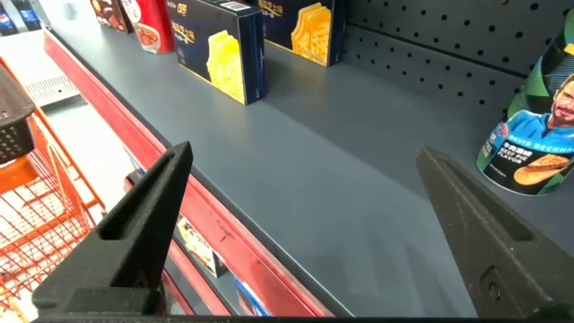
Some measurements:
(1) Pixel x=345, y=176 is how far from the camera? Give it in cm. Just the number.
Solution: 28.7
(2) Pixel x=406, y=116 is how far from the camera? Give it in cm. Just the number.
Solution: 36.2
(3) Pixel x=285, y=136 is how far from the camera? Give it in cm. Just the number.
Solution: 32.8
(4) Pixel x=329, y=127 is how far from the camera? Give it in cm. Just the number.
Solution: 34.0
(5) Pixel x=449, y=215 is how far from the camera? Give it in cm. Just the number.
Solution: 9.9
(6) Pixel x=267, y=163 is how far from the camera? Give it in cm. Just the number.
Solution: 29.6
